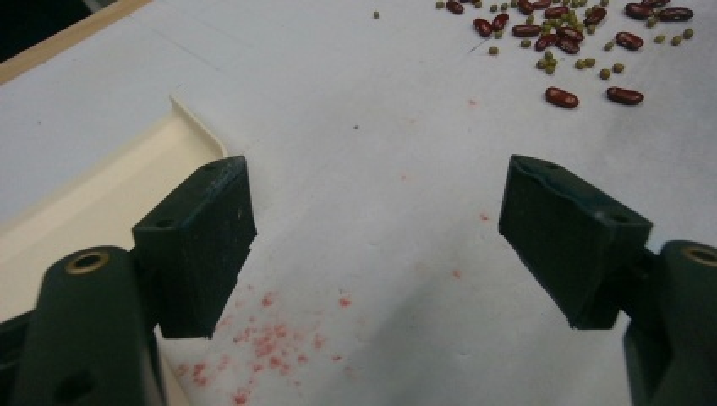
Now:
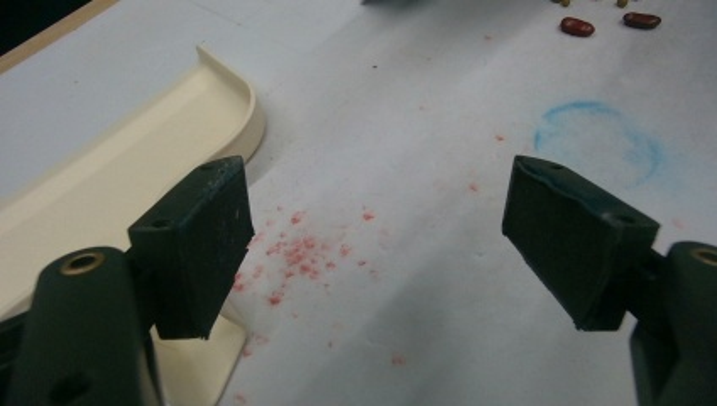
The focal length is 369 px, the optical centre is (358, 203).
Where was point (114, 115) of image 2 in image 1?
[77, 165]
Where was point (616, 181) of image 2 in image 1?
hidden
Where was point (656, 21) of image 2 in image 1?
[639, 97]
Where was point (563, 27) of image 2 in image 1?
[548, 97]
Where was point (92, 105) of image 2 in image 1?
[54, 151]
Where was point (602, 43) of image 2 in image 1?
[587, 116]
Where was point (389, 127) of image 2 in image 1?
[370, 198]
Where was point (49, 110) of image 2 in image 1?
[6, 154]
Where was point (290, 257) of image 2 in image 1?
[258, 347]
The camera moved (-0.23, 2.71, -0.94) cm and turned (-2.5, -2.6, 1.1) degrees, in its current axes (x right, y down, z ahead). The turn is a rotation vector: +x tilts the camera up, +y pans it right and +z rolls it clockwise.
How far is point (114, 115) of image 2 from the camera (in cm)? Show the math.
In image 1: (77, 165)
Lens distortion: small
Without the rotation = (77, 165) rotated by (2.5, 2.6, -1.1) degrees = (100, 155)
Shift in y = 155 - 115 = 40 px
Pixels from centre = 155 - 203 = -48 px
Depth = (focal length * move down - pixels from centre * move ahead) / shift = (369 * 2.71 - (-48) * (-0.94)) / 40 = (999.99 - 45.12) / 40 = 954.87 / 40 = 23.9 cm
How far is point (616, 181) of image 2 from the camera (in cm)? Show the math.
In image 1: hidden, so can't triangulate
Estimated depth: about 14.2 cm
